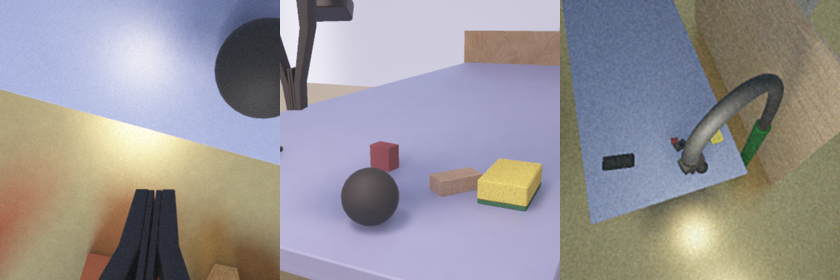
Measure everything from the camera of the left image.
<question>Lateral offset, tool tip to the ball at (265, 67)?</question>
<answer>59 millimeters right</answer>
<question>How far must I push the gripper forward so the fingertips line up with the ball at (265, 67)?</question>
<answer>78 millimeters</answer>
